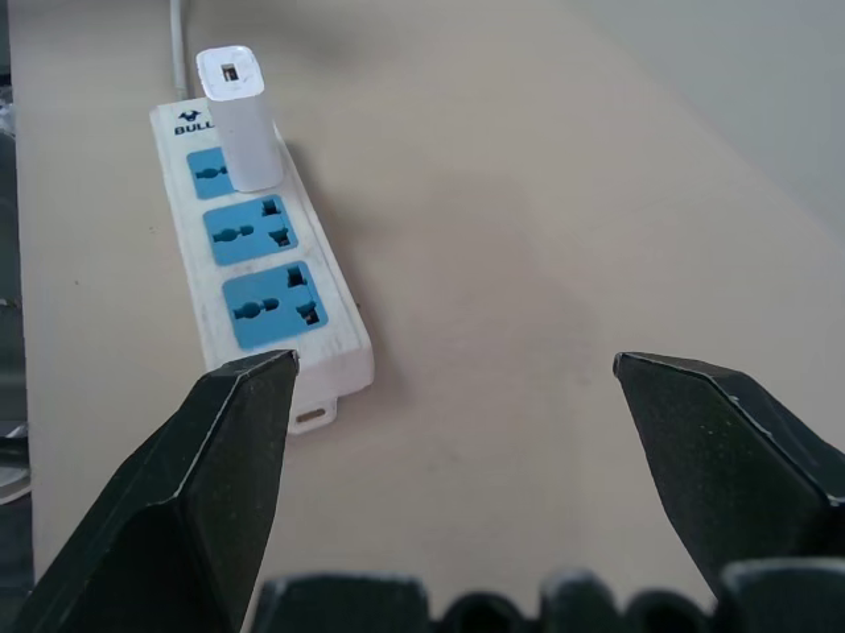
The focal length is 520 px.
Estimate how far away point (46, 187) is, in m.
0.272
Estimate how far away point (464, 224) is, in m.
0.279
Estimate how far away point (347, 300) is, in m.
0.201
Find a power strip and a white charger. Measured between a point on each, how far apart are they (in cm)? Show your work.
Power strip: at (266, 277), depth ≈ 20.3 cm
White charger: at (230, 71), depth ≈ 20.7 cm
Gap in the image plane ≈ 8.5 cm
Depth gap = 20.7 - 20.3 = 0.4 cm
Straight-line distance = √(gap in the image plane² + depth gap²) = √(8.5² + 0.4²) = 8.5 cm
